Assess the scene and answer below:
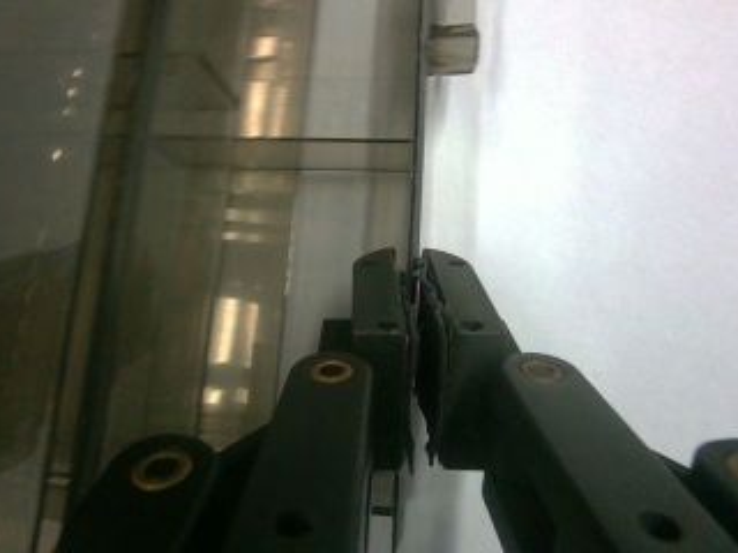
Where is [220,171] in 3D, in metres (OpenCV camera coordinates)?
(-0.033, -0.023, 0.110)

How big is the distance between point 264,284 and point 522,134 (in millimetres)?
72

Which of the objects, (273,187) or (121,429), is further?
(273,187)

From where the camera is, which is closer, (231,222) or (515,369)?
(515,369)

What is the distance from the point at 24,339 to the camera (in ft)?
0.35

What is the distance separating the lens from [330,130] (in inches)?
4.99

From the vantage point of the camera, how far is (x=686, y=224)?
0.11 metres

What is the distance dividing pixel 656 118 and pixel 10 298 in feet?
0.50

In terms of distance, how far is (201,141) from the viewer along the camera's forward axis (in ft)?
0.36

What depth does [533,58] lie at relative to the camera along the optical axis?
0.12 m

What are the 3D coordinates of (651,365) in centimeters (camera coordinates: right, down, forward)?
(6.1, 1.9, 10.9)

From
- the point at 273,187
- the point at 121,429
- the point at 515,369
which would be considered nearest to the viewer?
the point at 515,369

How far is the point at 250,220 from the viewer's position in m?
0.12

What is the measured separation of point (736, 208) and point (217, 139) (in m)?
0.12

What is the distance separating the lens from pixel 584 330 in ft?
0.37

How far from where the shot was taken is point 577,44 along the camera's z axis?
0.12 meters

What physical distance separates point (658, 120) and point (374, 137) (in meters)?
0.07

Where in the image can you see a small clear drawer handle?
(453,44)
